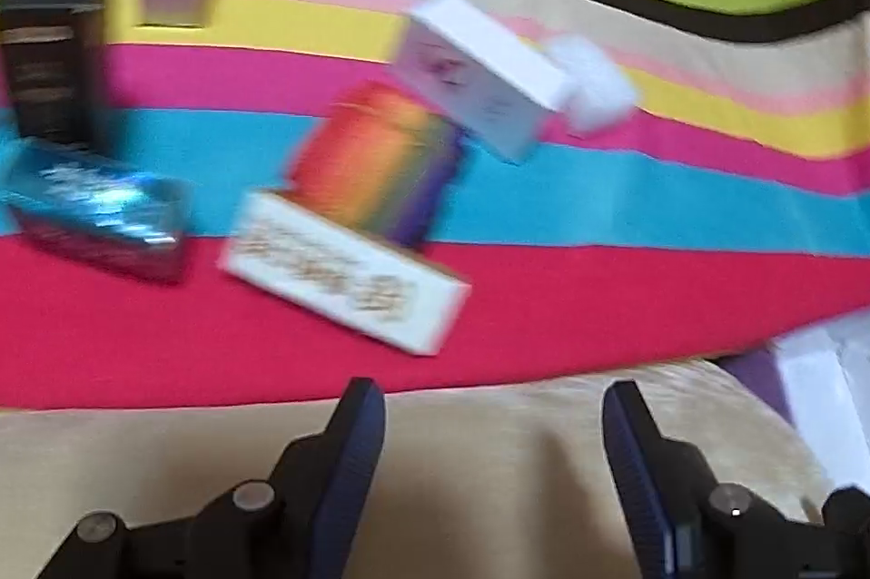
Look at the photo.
Question: I'm curious how long the long white box located at (347, 286) is.
Answer: 3.2 inches

Question: how far the black box located at (49, 44) from the long white box located at (347, 286)
Answer: 5.0 inches

Question: distance from camera to the black box located at (49, 44)?
Answer: 4.6 inches

